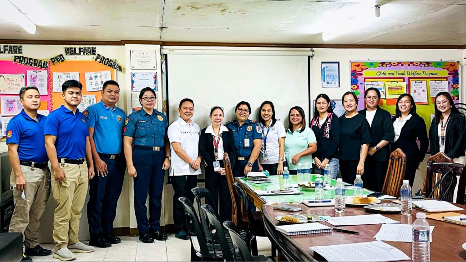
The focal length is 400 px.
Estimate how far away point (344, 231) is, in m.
2.062
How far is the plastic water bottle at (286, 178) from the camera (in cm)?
409.8
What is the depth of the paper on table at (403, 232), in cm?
199.2
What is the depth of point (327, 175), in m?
3.946
